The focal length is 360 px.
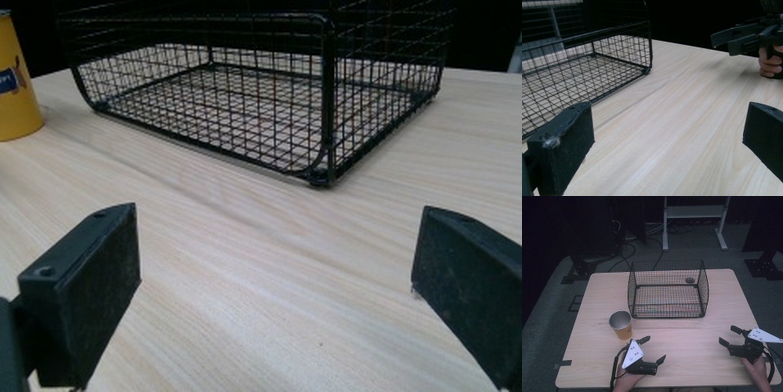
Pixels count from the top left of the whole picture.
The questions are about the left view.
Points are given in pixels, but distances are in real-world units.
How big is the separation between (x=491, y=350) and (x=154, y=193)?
217 mm

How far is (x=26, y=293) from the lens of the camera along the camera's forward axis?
0.055 metres

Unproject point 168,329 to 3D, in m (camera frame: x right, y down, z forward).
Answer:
(-0.041, 0.060, 0.156)

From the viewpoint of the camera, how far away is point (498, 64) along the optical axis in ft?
5.526

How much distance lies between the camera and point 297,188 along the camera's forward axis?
0.243 meters

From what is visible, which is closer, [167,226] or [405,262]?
[405,262]

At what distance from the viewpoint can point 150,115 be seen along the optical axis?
376 millimetres

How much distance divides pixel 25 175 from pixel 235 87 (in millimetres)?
252

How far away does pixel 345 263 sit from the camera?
0.601ft

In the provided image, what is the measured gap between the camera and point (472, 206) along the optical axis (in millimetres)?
215

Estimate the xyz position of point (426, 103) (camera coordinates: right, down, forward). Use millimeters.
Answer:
(157, -88, 346)

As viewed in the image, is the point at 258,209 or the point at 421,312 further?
the point at 258,209

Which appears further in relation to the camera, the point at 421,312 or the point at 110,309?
the point at 421,312

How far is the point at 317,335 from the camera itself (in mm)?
150

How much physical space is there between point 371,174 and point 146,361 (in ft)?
0.606

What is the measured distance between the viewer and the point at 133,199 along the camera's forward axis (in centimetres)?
24.5

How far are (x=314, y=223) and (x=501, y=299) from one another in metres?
0.144

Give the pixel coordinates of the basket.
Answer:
[263,90]
